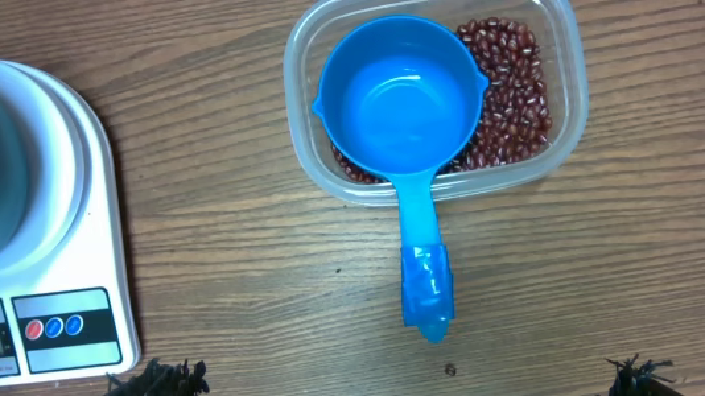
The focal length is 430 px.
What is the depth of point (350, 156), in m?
0.231
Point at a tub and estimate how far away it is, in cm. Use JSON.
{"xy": [565, 79], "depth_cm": 23.3}
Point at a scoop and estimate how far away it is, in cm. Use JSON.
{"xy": [400, 111], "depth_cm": 26.8}
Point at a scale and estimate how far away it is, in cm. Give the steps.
Location: (64, 186)
Opposite edges: (62, 82), (62, 379)
Apparent span = 379 - 82 = 297 px
Actual span ~ 20.5 cm
Distance = focal length * actual span / apparent span = 430 * 20.5 / 297 = 29.7 cm
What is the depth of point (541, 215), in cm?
29.7
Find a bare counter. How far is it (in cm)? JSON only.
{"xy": [671, 265], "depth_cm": 29.4}
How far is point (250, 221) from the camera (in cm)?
30.5
